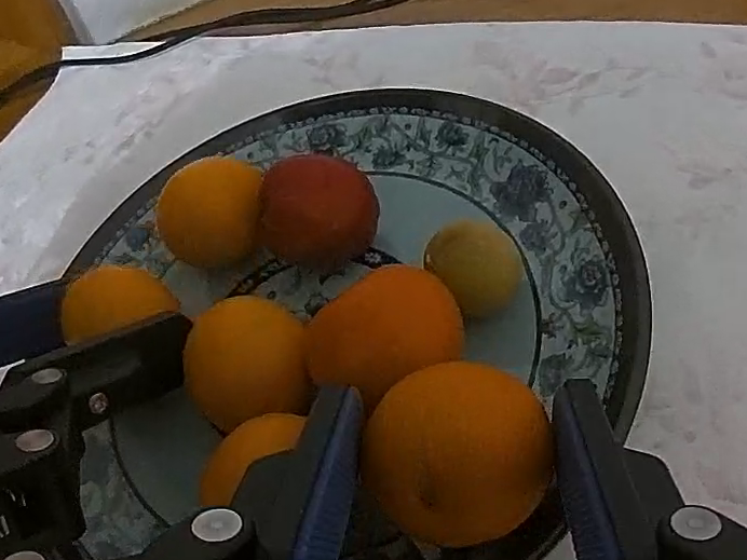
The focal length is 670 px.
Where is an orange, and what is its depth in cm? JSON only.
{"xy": [457, 446], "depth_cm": 10.8}
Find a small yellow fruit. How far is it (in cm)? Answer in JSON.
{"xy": [480, 265], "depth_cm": 15.5}
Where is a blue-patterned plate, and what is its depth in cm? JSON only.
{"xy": [445, 159], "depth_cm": 20.2}
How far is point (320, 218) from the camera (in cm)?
16.9
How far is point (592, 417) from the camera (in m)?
0.105
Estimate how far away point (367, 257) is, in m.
0.187
